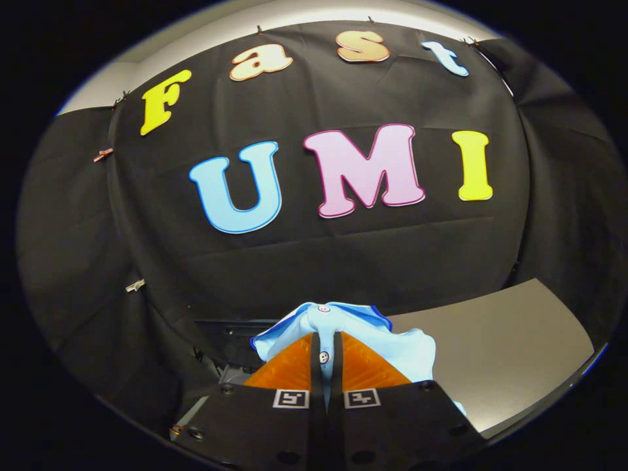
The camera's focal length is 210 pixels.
more distant of the spot at (440, 280) / the spot at (313, 92) - The spot at (440, 280)
depth separation the spot at (215, 331) to the spot at (199, 305) - 0.412 meters
the spot at (212, 265) camera range - 0.762 meters
measured depth of the spot at (214, 146) - 0.616 meters
the spot at (513, 254) camera depth - 0.650 meters
range the spot at (199, 305) to the spot at (215, 331) - 0.517 meters
Distance (the spot at (513, 254), the spot at (214, 146)) - 1.314 meters
